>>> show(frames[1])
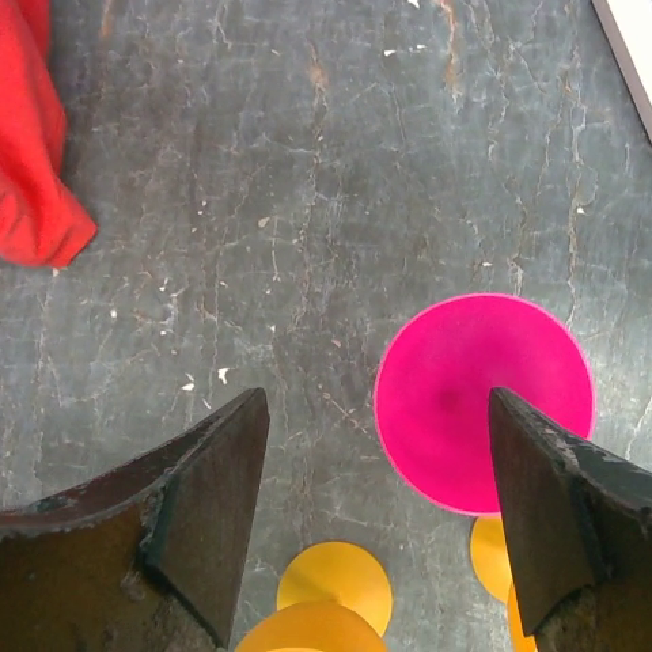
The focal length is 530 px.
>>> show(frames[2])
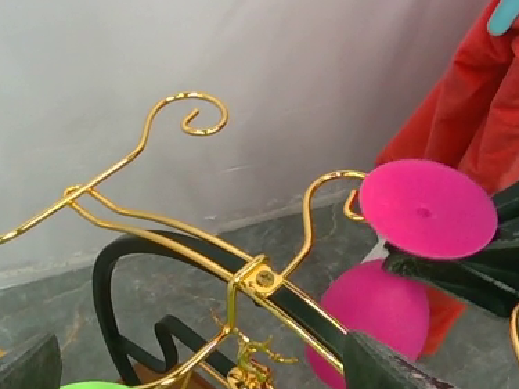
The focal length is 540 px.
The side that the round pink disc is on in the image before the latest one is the right.
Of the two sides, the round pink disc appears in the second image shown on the right.
